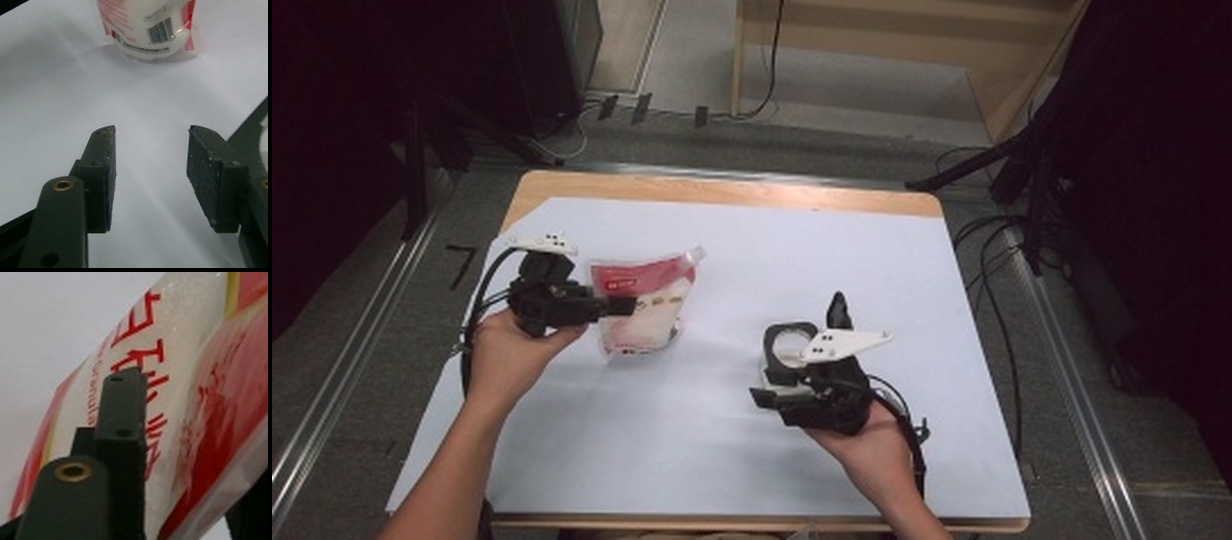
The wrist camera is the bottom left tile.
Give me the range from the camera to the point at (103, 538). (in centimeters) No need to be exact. approx. 6 centimeters
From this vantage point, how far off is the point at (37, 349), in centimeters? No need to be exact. approx. 25 centimeters
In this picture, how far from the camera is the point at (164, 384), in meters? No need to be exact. approx. 0.11 meters
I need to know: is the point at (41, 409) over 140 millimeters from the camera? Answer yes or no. yes
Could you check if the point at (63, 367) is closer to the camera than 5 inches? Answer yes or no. no
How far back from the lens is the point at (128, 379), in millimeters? approx. 100 millimeters
